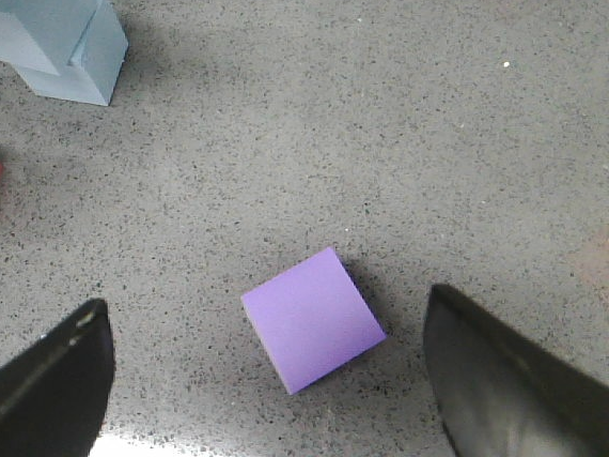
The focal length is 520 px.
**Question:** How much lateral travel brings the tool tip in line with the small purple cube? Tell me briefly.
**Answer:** Approximately 2.4 cm right.

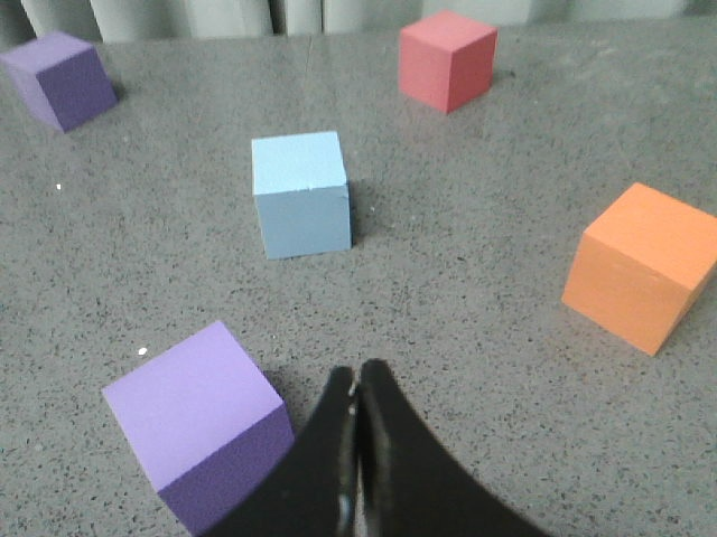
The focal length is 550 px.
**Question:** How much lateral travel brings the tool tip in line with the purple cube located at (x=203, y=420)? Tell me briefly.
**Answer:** Approximately 6.9 cm left.

